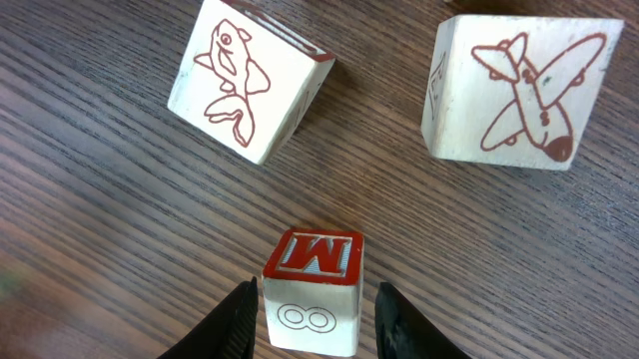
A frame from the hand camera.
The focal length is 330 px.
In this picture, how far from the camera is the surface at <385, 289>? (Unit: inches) approx. 3.4 in
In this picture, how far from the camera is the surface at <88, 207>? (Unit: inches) approx. 5.6 in
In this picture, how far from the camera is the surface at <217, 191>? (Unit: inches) approx. 4.9 in
